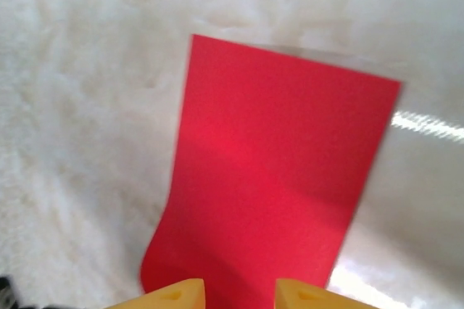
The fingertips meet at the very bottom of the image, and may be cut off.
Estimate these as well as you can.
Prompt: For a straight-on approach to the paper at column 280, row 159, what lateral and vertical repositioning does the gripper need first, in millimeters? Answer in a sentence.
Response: For a straight-on approach to the paper at column 280, row 159, shift the end effector 15 millimeters to the right and 22 millimeters up.

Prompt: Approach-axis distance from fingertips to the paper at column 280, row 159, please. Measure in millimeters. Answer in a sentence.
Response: The forward offset of the paper at column 280, row 159 from the gripper's fingertips along the gripper's pointing direction is 46 millimeters.

